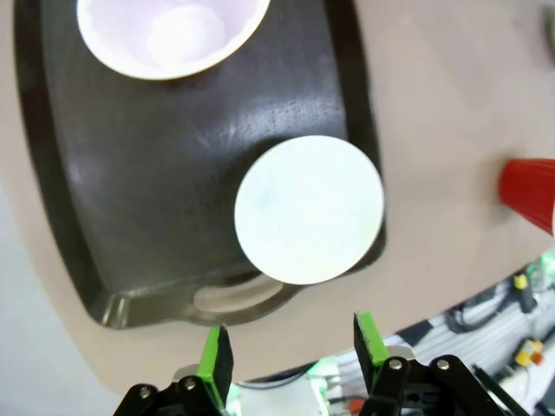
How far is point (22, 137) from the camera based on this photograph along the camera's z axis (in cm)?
20.6

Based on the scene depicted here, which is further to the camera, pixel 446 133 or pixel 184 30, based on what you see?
pixel 446 133

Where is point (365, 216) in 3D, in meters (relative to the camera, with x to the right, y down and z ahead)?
(0.067, 0.001, 0.217)

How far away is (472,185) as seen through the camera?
0.32 meters

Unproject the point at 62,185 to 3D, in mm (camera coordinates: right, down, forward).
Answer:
(-174, -24, 222)

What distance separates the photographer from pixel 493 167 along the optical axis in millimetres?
314

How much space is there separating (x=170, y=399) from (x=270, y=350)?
256mm

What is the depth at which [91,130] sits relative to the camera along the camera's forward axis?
21.9 centimetres

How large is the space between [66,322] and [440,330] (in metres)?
0.70

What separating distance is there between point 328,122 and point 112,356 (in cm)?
32.1

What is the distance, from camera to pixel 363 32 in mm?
235

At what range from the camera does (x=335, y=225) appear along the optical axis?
217mm

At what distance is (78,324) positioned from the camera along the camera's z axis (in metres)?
0.27

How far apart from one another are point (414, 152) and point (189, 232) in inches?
8.94

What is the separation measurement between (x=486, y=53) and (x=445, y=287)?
0.966ft

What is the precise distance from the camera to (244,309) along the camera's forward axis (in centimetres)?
28.9

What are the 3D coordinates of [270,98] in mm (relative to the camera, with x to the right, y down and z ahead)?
(0, -95, 244)

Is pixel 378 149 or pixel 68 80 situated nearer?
pixel 68 80

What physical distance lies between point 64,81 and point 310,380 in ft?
2.06

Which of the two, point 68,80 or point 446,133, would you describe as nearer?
point 68,80

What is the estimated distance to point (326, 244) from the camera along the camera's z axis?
22.0cm
